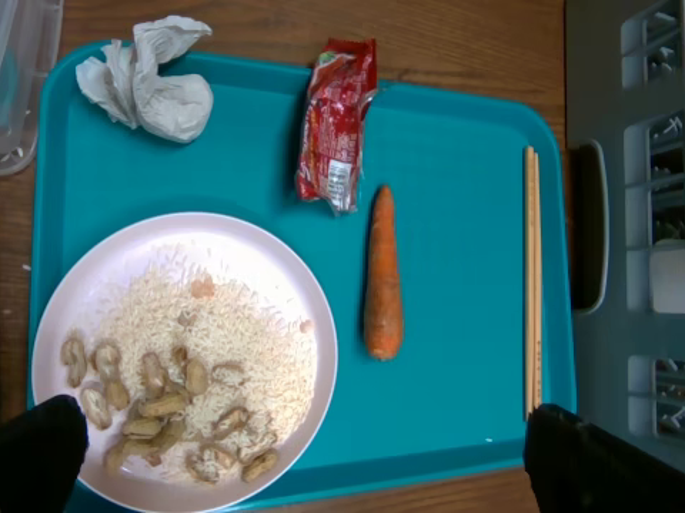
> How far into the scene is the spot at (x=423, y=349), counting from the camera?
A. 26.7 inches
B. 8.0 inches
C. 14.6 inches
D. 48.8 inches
C
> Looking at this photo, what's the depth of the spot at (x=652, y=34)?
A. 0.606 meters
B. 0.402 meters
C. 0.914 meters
B
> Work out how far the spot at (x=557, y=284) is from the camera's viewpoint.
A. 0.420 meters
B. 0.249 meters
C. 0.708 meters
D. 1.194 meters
A
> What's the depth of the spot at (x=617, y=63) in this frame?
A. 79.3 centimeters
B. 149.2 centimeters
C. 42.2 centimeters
C
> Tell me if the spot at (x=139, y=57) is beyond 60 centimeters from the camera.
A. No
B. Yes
A
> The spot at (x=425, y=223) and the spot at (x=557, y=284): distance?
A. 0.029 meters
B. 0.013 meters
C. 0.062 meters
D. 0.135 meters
D
